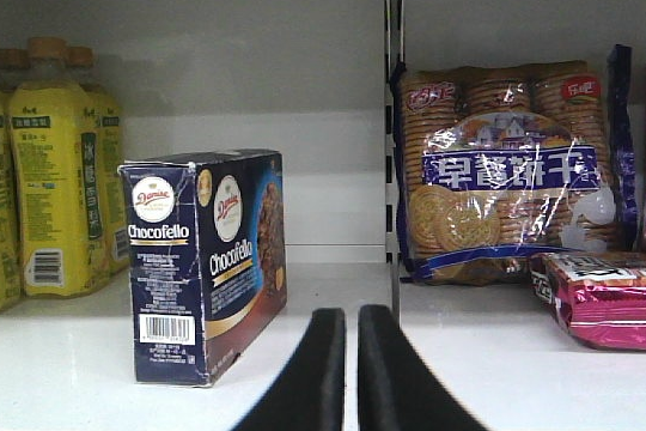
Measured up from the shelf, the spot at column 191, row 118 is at 151 mm.
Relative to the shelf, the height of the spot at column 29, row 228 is 64 mm.
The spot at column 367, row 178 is 84 mm above the shelf.
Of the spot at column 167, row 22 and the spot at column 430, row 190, the spot at column 167, row 22 is higher.
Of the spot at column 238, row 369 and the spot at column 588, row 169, the spot at column 238, row 369 is lower.
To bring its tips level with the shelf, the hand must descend 88 mm.
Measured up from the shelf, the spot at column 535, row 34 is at 211 mm.
